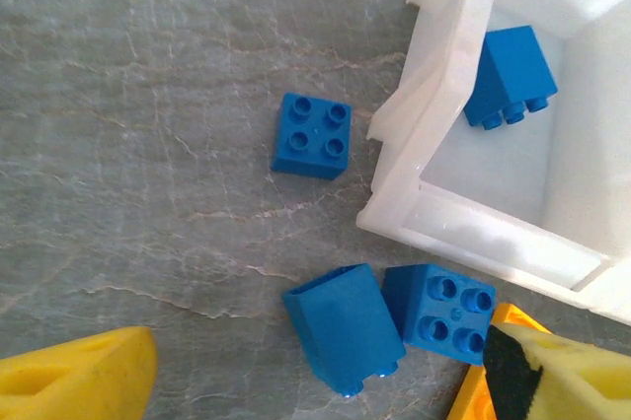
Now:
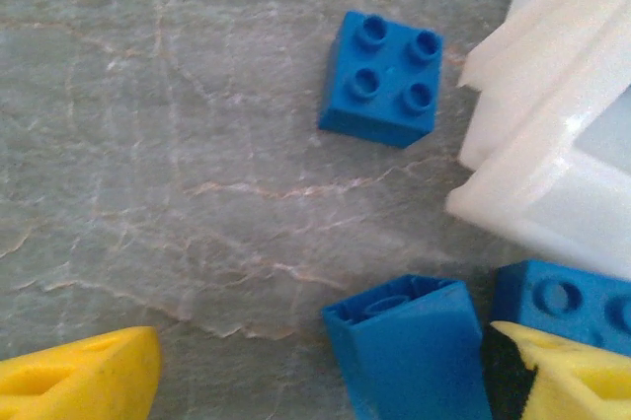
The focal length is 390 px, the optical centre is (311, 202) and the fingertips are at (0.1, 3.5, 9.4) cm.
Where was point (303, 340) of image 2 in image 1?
[269, 317]
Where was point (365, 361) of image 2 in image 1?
[310, 320]
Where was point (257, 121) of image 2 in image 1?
[228, 168]
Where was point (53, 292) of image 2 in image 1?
[94, 294]
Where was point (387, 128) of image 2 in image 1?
[317, 168]
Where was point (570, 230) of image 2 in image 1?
[432, 233]
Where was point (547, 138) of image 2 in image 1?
[404, 176]
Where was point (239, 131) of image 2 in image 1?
[216, 176]
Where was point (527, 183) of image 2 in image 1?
[399, 205]
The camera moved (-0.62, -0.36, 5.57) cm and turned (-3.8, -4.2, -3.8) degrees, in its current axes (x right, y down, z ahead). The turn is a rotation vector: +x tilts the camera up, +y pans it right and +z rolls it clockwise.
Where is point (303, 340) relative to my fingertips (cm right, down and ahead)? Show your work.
Same point in image 1: (269, 317)
Lens distortion: small
Corrected for the turn = (269, 317) rotated by (3.8, 4.2, 3.8) degrees = (292, 287)
Parallax in y = 287 − 340 = -53 px
Pixels from centre = 287 − 202 = 85 px
Depth = (focal length × move down − pixels from centre × move ahead) / parallax = (390 × (-0.36) − 85 × 5.57) / (-53) = (-140.4 − 473.45) / (-53) = -613.85 / (-53) = 11.6 cm
Right of the camera = (x − centre x) × depth / focal length = (303 − 311) × 11.6 / 390 = -0.2 cm
Down from the camera = (y − centre y) × depth / focal length = (340 − 202) × 11.6 / 390 = 4.1 cm
Offset = (right, down, depth) − fingertips = (-0.2, 4.1, 11.6) − (0.1, 3.5, 9.4) = (-0.3, 0.6, 2.2) cm
Between the fingers? no
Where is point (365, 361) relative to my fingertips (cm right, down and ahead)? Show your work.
Same point in image 1: (310, 320)
Lens distortion: small
Corrected for the turn = (310, 320) rotated by (3.8, 4.2, 3.8) degrees = (332, 293)
Parallax in y = 293 − 361 = -68 px
Pixels from centre = 293 − 202 = 91 px
Depth = (focal length × move down − pixels from centre × move ahead) / parallax = (390 × (-0.36) − 91 × 5.57) / (-68) = (-140.4 − 506.87) / (-68) = -647.27 / (-68) = 9.5 cm
Right of the camera = (x − centre x) × depth / focal length = (365 − 311) × 9.5 / 390 = 1.3 cm
Down from the camera = (y − centre y) × depth / focal length = (361 − 202) × 9.5 / 390 = 3.9 cm
Offset = (right, down, depth) − fingertips = (1.3, 3.9, 9.5) − (0.1, 3.5, 9.4) = (1.2, 0.4, 0.1) cm
Between the fingers? yes
